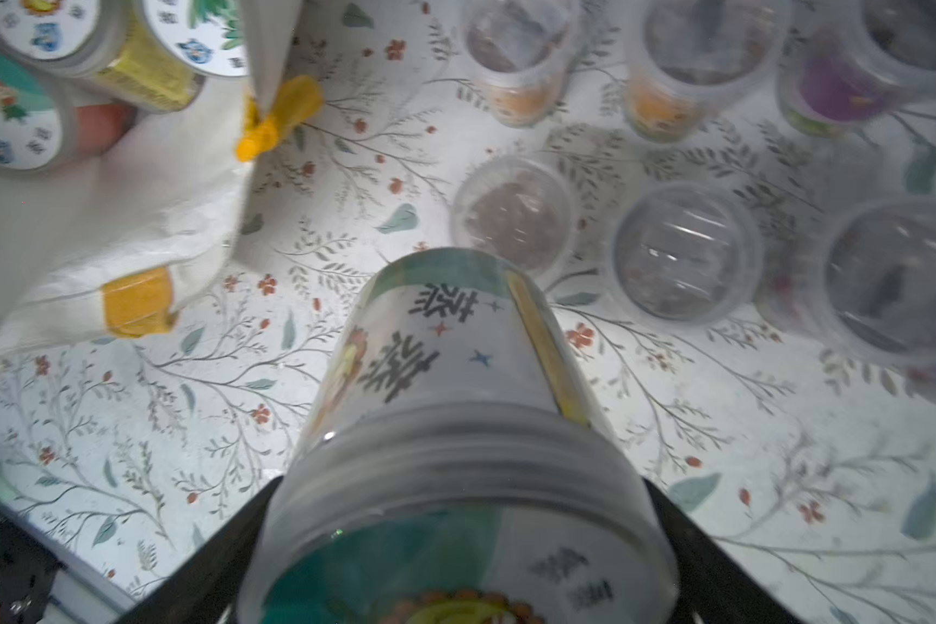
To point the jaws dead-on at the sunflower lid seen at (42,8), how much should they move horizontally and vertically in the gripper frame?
left 26.2 cm, up 13.3 cm
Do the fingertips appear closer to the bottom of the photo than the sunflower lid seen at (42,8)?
yes
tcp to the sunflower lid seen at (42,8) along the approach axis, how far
approx. 20.7 cm
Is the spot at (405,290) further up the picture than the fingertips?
yes
